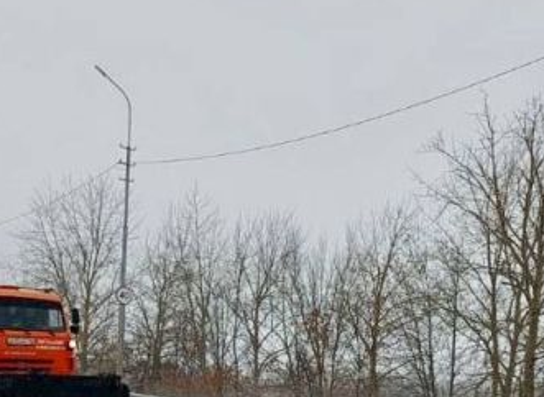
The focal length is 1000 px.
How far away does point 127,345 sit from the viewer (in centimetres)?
5536

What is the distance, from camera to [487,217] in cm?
3198

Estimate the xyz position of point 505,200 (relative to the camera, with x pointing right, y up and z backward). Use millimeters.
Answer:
(7463, -65, -31730)

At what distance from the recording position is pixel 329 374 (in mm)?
52978

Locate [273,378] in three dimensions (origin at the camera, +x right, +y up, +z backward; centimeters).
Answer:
(7, -997, -5511)

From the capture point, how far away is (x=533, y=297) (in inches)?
1198

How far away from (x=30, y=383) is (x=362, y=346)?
111ft

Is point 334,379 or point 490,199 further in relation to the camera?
point 334,379

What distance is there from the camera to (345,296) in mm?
53354

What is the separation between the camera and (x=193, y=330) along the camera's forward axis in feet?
192

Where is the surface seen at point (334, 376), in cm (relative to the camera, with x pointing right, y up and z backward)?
(328, -939, -5224)

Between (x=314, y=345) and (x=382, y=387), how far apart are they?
19.9 ft

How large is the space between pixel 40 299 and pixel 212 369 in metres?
36.0

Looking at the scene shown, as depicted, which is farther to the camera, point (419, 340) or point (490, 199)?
point (419, 340)

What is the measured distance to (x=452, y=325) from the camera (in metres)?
34.3

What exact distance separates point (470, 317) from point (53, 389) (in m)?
17.8

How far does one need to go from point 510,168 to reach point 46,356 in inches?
714

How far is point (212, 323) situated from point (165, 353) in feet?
15.9

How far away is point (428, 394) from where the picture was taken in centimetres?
4745

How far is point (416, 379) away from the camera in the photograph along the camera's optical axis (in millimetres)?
47982
